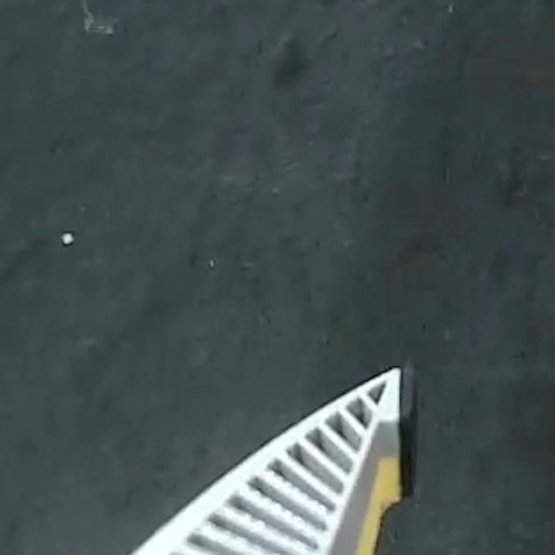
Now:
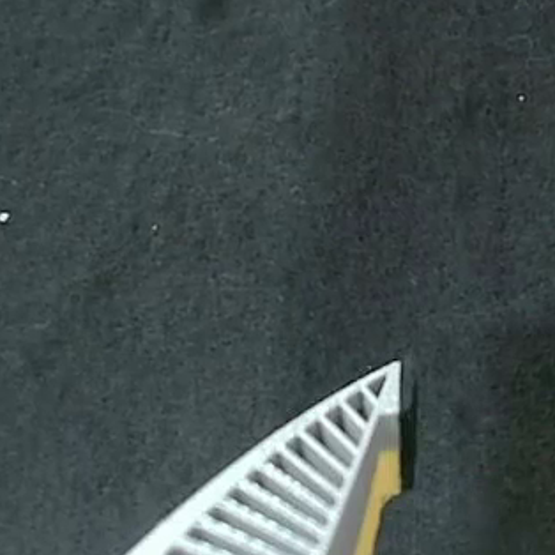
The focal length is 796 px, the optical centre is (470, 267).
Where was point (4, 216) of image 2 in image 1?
[68, 238]
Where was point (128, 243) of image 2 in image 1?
[185, 275]
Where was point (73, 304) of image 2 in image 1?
[125, 326]
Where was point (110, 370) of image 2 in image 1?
[153, 391]
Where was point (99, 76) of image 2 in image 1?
[177, 123]
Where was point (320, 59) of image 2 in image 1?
[382, 130]
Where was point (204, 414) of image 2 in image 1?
[238, 440]
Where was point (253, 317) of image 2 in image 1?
[295, 354]
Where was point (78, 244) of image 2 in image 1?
[138, 272]
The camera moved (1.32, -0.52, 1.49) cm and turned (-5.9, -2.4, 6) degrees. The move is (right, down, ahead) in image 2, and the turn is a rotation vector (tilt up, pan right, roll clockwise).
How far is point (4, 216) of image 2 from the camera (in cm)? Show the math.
Same point in image 1: (68, 238)
Lens distortion: small
Without the rotation = (68, 238) rotated by (5.9, 2.4, -6) degrees = (102, 197)
Disparity in x = 102 - 4 = 98 px
Pixels from centre = 102 - 470 = -368 px
Depth = (focal length · move right - pixels from centre · move ahead) / disparity = (796 · 1.32 - (-368) · 1.49) / 98 = (1050.72 - (-548.32)) / 98 = 1599.04 / 98 = 16.3 cm
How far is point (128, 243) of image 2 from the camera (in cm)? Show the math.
Same point in image 1: (185, 275)
Lens distortion: small
Without the rotation = (185, 275) rotated by (5.9, 2.4, -6) degrees = (220, 221)
Disparity in x = 220 - 128 = 92 px
Pixels from centre = 220 - 470 = -250 px
Depth = (focal length · move right - pixels from centre · move ahead) / disparity = (796 · 1.32 - (-250) · 1.49) / 92 = (1050.72 - (-372.5)) / 92 = 1423.22 / 92 = 15.5 cm
